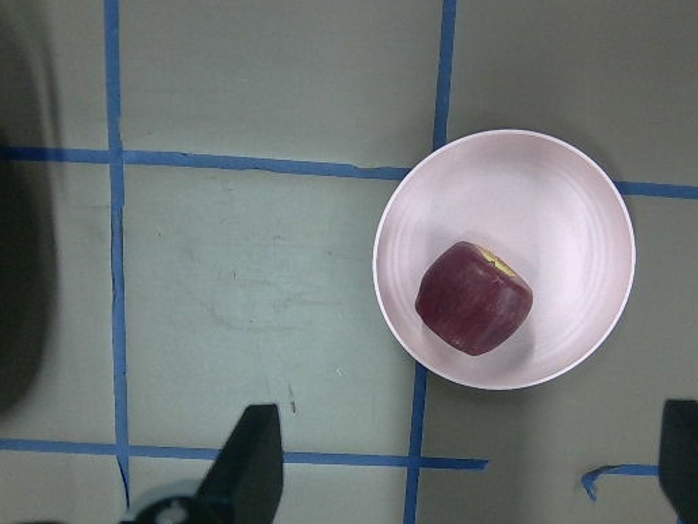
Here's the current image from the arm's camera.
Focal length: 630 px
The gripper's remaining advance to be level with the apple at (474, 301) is 26 cm.
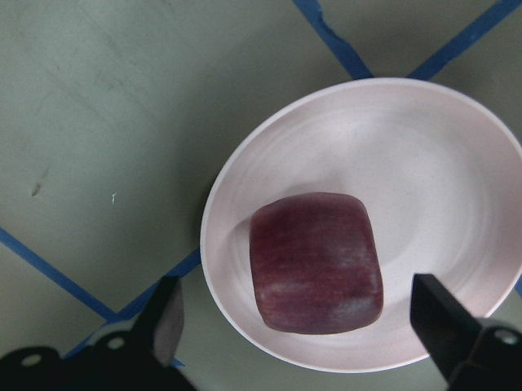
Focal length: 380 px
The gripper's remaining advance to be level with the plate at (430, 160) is 8 cm.
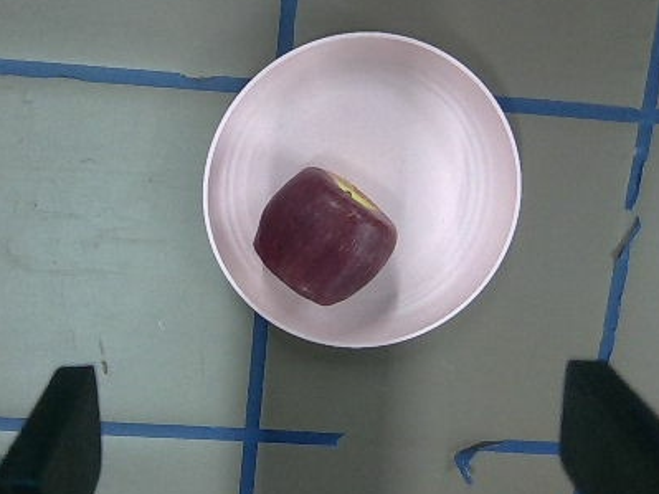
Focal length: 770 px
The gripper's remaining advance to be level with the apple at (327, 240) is 26 cm.
